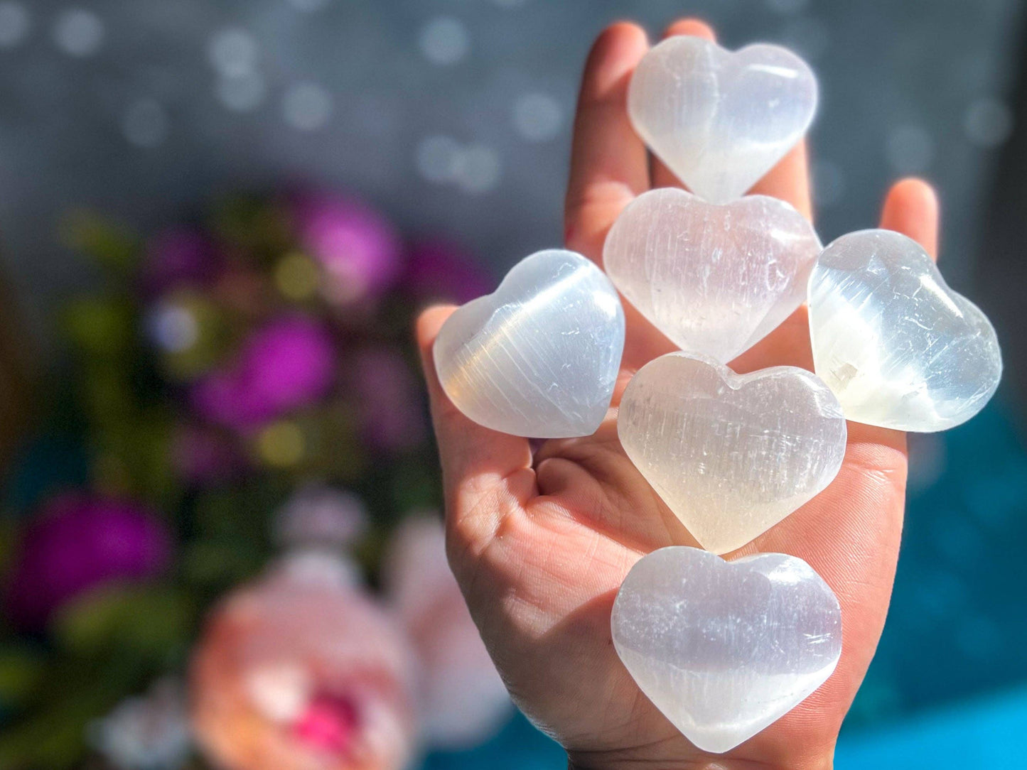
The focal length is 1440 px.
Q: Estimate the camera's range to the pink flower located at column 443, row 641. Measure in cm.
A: Around 42.8 cm
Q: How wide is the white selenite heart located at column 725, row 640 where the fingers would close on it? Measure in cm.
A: Around 4.1 cm
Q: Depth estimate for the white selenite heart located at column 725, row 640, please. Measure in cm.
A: Around 30.7 cm
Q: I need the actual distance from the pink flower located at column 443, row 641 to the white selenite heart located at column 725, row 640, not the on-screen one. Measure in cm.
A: Around 14.0 cm
